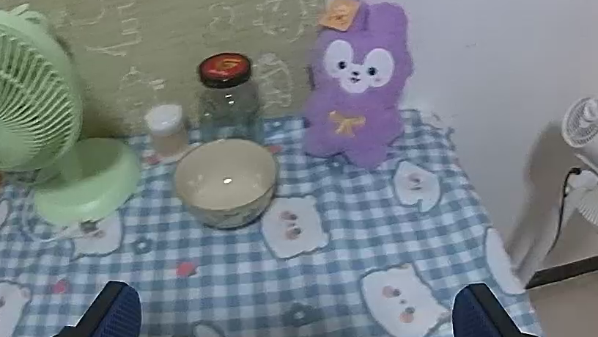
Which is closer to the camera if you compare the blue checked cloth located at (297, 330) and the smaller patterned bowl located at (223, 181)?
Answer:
The blue checked cloth is in front.
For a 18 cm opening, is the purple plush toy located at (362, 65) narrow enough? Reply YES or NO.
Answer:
YES
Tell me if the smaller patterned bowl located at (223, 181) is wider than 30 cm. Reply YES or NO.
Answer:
NO
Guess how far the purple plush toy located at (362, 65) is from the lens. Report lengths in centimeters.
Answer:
It's about 56.8 cm away.
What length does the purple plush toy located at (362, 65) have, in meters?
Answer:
It's about 0.211 m long.
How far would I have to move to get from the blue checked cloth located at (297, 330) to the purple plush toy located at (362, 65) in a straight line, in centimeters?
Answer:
I'd say 33.3 cm.
